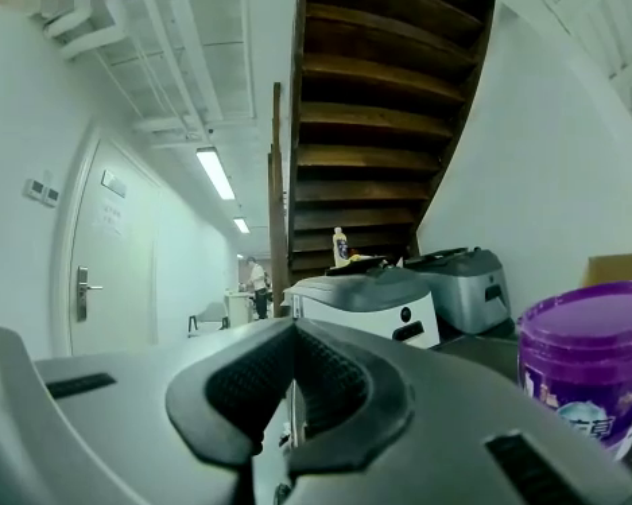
> Find how much deeper the surface at (135, 123) is than the surface at (371, 268) in this image. Round it.
15 inches.
